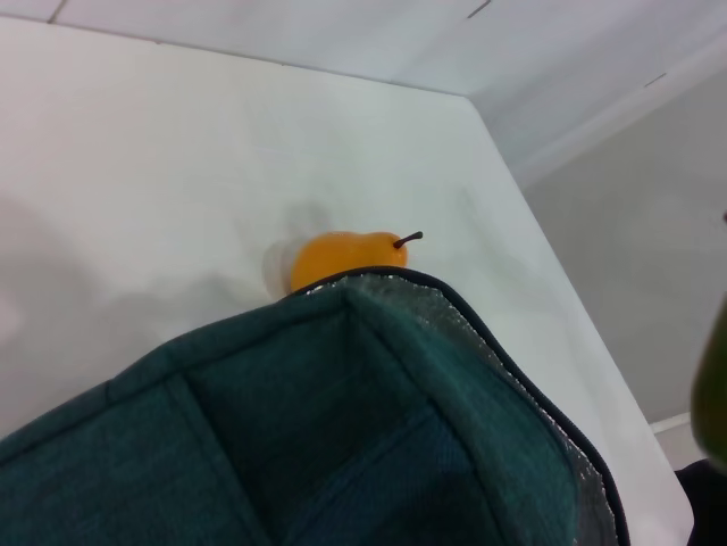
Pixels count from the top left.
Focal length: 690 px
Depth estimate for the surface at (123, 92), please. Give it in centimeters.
42.8cm
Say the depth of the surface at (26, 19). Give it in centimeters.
39.3cm
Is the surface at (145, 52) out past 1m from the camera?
No
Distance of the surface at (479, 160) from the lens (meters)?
0.823m
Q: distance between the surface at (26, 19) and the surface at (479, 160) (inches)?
21.4in
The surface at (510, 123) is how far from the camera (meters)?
1.056m
